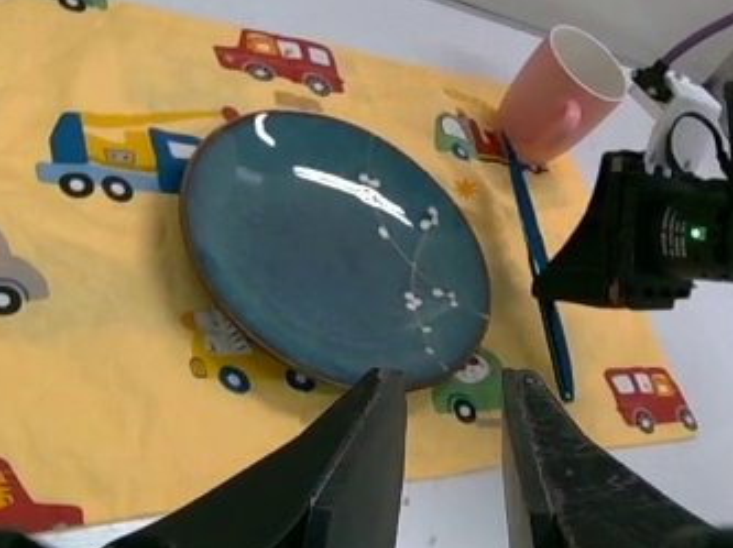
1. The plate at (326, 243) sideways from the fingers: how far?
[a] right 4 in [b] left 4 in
[b]
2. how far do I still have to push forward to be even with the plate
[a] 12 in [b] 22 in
[a]
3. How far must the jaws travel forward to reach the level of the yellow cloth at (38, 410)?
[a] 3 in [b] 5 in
[b]
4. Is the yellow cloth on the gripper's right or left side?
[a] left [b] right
[a]
